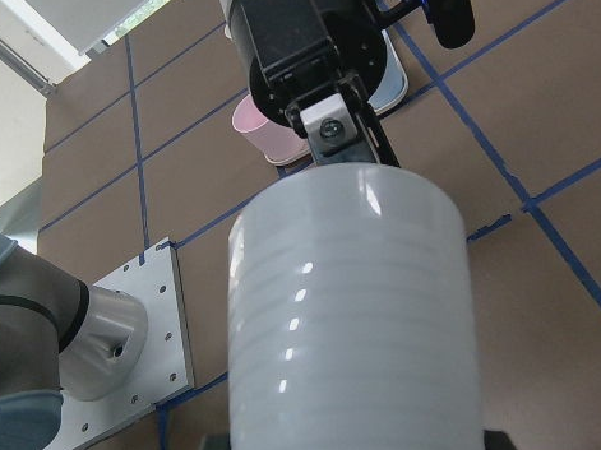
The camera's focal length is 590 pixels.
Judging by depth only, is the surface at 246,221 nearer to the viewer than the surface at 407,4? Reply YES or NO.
YES
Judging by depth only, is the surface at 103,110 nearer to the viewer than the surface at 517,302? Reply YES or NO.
NO
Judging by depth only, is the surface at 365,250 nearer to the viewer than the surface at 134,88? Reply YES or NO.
YES
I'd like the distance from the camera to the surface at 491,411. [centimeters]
around 51.0 cm
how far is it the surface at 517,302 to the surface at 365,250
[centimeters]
around 45.5 cm
